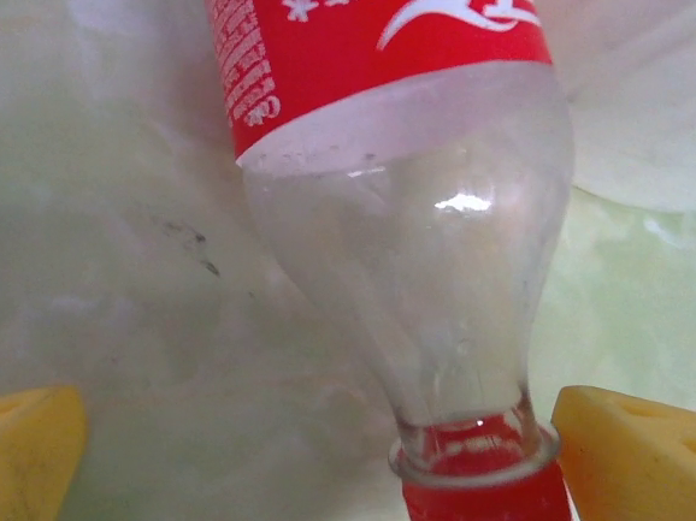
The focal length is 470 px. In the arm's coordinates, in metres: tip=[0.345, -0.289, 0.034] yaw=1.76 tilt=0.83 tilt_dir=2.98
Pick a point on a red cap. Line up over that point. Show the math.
Red cap: pixel (536, 497)
Spot straight below the gripper: (290, 377)
Gap right in the image ≈ 0.025 m
Gap up in the image ≈ -0.016 m
Image right, in the arm's axes = (cos(yaw), sin(yaw)) = (cos(1.76), sin(1.76)) = (-0.188, 0.982)
Image up, in the arm's axes = (-sin(yaw), cos(yaw)) = (-0.982, -0.188)
Move = gap right × image right + gap up × image up = 0.025 × (-0.188, 0.982) + (-0.016) × (-0.982, -0.188) = (0.011, 0.028) m
Goal = tip + move = (0.345, -0.289) + (0.011, 0.028) = (0.356, -0.261) m
Distance to move = √(0.011² + 0.028²) = 0.030 m
Lined up already (within 0.02 m)? 0.030 ≥ 0.02, so no
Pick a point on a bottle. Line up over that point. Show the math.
Bottle: pixel (395, 100)
Spot straight below the gripper: (290, 377)
Gap right in the image ≈ -0.002 m
Gap up in the image ≈ 0.042 m
Image right, in the arm's axes = (cos(yaw), sin(yaw)) = (cos(1.76), sin(1.76)) = (-0.188, 0.982)
Image up, in the arm's axes = (-sin(yaw), cos(yaw)) = (-0.982, -0.188)
Move = gap right × image right + gap up × image up = -0.002 × (-0.188, 0.982) + 0.042 × (-0.982, -0.188) = (-0.041, -0.010) m
Goal = tip + move = (0.345, -0.289) + (-0.041, -0.010) = (0.304, -0.299) m
Distance to move = √((-0.041)² + (-0.010)²) = 0.042 m
Lined up already (within 0.02 m)? 0.042 ≥ 0.02, so no
